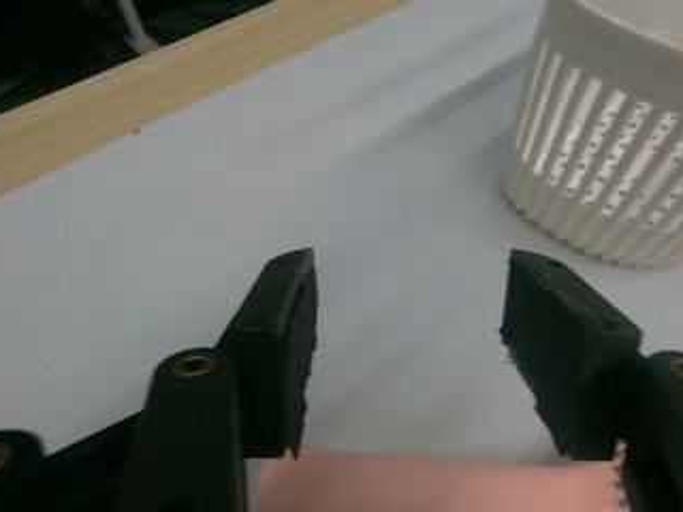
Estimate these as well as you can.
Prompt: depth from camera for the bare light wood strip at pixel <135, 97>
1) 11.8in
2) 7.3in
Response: 1

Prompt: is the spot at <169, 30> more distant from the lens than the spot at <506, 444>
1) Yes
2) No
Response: 1

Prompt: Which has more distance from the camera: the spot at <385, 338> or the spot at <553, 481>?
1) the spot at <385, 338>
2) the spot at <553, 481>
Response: 1

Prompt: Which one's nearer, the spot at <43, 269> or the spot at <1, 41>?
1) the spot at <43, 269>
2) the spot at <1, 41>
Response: 1

